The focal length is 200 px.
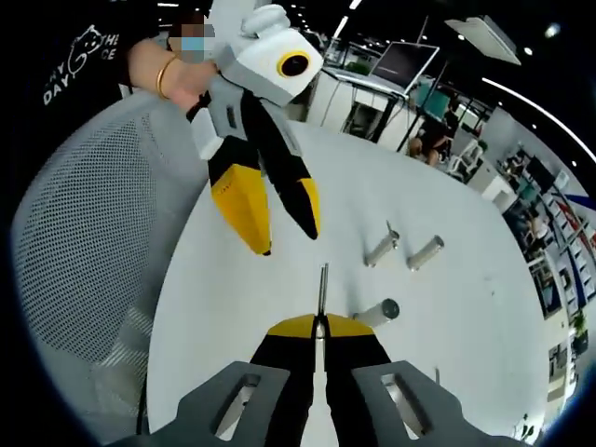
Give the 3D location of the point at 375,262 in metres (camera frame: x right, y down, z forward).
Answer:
(0.082, 0.044, 0.235)

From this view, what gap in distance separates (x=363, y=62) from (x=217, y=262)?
4221 millimetres

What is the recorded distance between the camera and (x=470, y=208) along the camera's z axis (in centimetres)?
50.0

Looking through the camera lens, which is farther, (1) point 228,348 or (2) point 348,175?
(2) point 348,175

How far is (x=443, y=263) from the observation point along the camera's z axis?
29.0cm

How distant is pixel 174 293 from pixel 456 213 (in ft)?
2.003

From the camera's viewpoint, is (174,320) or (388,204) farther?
(388,204)

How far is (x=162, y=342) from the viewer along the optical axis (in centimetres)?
12.2

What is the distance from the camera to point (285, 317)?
17.9cm

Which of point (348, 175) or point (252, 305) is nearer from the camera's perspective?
point (252, 305)

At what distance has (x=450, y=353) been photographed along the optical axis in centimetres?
18.1

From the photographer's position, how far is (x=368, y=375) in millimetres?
49

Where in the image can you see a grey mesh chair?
(84, 262)

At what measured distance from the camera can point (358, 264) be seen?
0.243 meters

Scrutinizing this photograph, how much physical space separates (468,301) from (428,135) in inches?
91.67

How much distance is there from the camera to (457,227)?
38.6cm

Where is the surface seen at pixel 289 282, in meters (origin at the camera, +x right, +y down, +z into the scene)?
(-0.022, 0.059, 0.204)

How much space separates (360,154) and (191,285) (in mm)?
448
